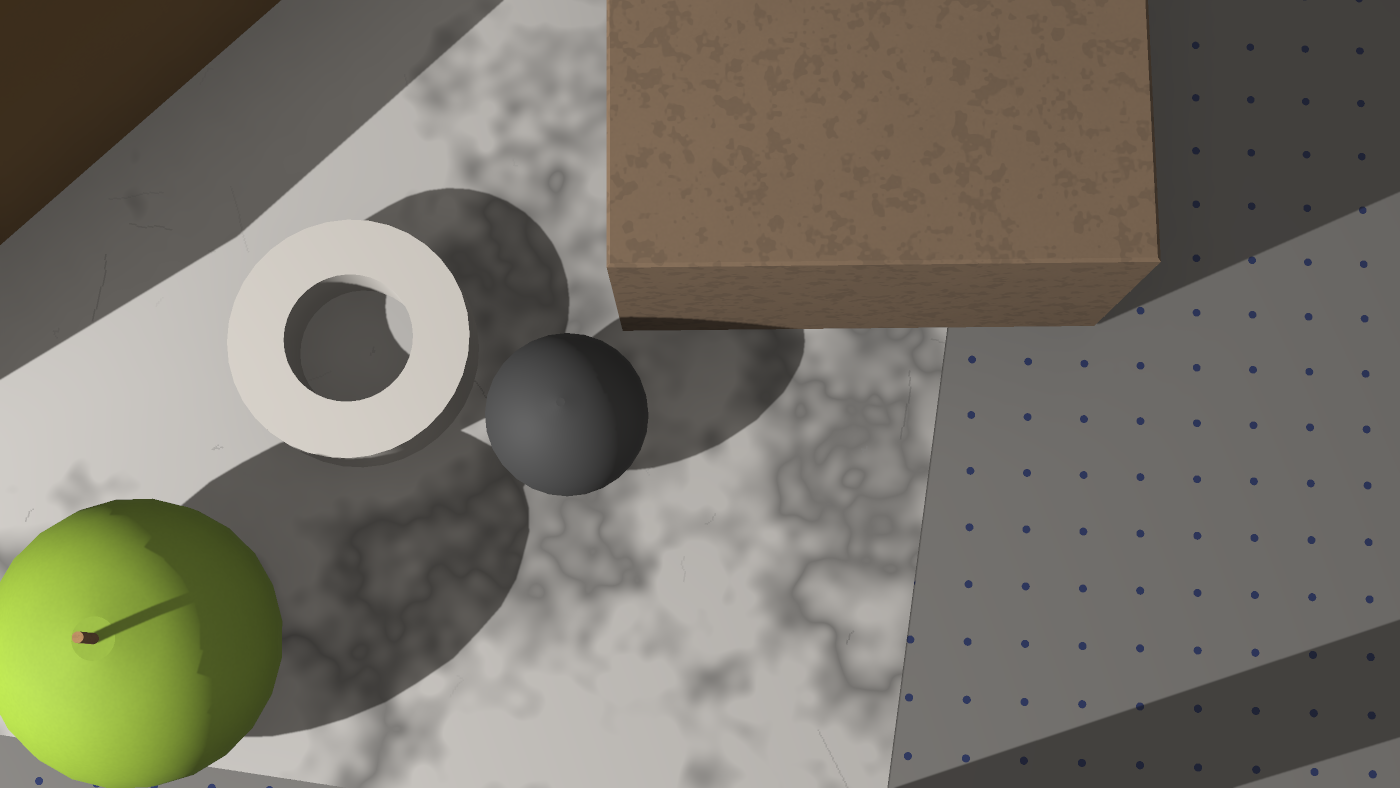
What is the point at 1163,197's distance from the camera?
0.49 m

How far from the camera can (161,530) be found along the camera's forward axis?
0.42 meters

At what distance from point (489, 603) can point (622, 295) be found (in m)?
0.09

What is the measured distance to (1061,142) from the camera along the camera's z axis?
1.352ft

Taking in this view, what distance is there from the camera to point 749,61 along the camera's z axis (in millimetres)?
416

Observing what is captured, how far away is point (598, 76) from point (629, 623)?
0.469 feet

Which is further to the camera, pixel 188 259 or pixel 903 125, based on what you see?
pixel 188 259

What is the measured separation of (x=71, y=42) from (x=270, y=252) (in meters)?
0.07

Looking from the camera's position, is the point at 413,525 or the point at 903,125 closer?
the point at 903,125

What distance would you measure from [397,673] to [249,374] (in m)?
0.08

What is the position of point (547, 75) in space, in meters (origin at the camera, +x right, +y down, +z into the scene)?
(-0.040, -0.084, 0.493)

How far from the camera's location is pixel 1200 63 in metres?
0.49

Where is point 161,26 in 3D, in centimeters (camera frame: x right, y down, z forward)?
(-13.2, -9.0, 46.0)

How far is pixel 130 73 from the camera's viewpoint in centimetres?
46.7

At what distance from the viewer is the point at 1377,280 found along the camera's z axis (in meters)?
0.48

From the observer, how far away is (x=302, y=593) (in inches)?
18.58
